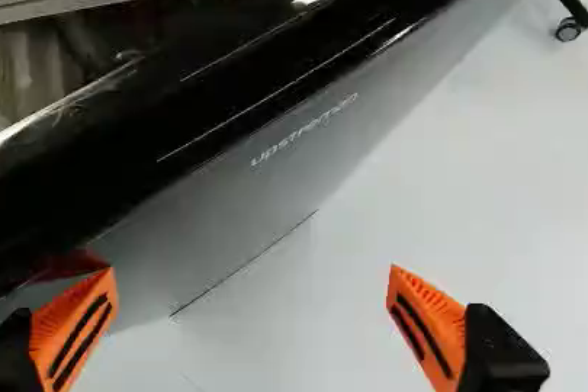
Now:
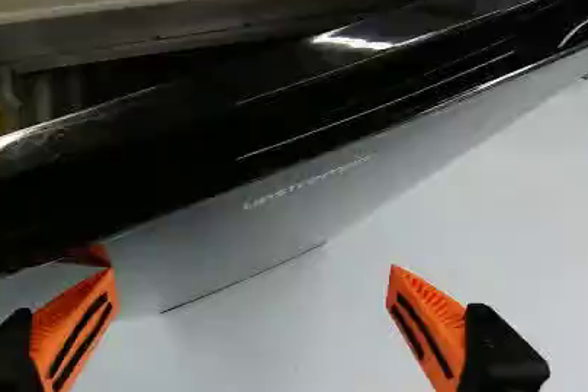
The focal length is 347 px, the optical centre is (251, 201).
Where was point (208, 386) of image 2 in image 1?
[207, 356]
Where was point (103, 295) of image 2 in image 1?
on the gripper
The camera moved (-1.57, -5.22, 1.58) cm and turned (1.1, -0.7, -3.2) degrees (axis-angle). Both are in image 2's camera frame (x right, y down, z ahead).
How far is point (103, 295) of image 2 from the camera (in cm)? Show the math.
Same point in image 1: it moves with the camera, so can't triangulate
Depth by eye: about 16.8 cm
